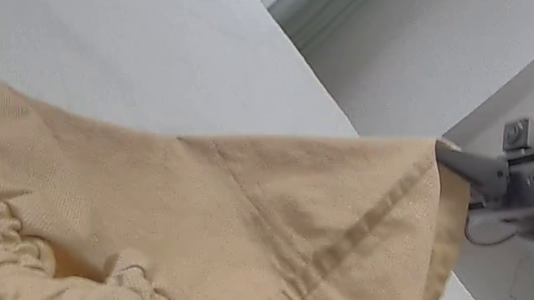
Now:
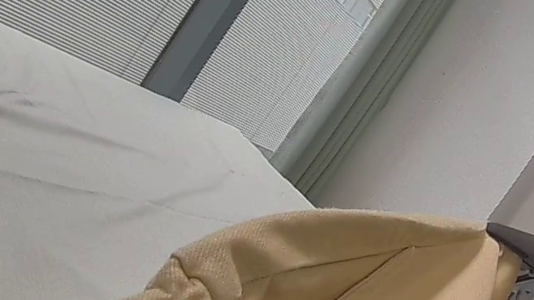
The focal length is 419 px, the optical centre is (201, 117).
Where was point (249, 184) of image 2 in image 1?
[241, 11]
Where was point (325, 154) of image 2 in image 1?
[321, 17]
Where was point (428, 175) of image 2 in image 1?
[415, 63]
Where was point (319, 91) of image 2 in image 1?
out of view
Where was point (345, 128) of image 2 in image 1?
out of view
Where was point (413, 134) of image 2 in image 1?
[409, 19]
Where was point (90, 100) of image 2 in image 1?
out of view
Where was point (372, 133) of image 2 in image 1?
[368, 9]
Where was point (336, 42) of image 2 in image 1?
out of view
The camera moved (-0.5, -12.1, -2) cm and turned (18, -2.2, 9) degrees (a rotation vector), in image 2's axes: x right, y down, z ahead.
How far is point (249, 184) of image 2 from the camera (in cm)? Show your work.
Match in image 1: (241, 11)
Lens distortion: small
Without the rotation = (241, 11) rotated by (-18, 2.2, -9) degrees = (249, 138)
Disparity in y = 138 - 184 = -46 px
Pixels from centre = 138 - 117 = 21 px
Depth = (focal length * move down - pixels from centre * move ahead) / disparity = (419 * (-12.1) - 21 * (-2)) / (-46) = (-5069.9 - (-42)) / (-46) = -5027.9 / (-46) = 109.3 cm
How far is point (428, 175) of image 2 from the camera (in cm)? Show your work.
Match in image 1: (415, 63)
Lens distortion: too large to triangulate
Depth ~ 187.8 cm
